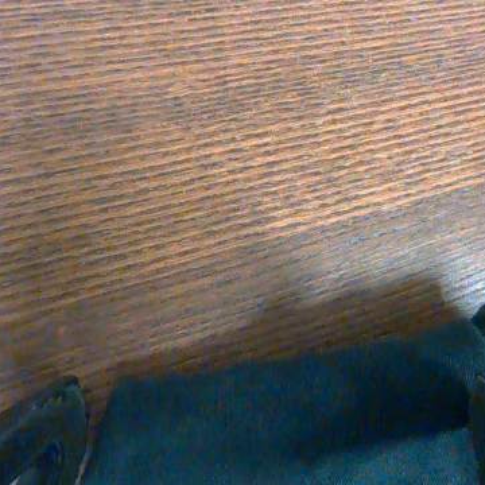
Input: left or right to line up w/ the garment at (346,416)?
(A) left
(B) right
Output: B
